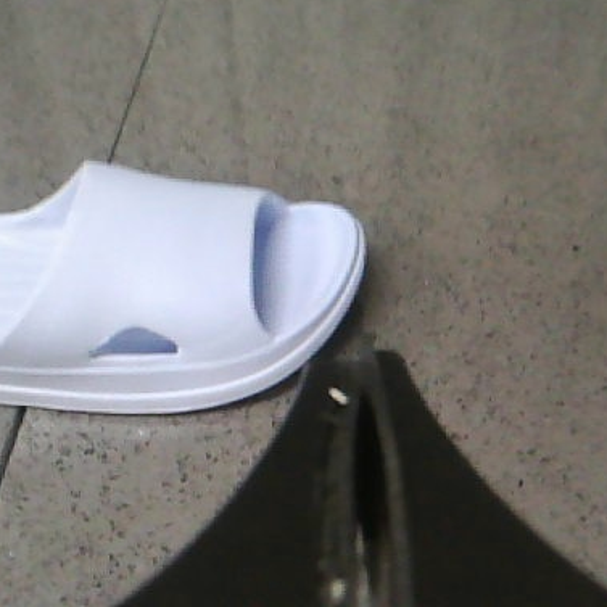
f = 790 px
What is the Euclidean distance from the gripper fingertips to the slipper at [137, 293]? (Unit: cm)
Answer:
19.8
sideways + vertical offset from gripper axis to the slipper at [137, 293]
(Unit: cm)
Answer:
8.1 left and 6.6 down
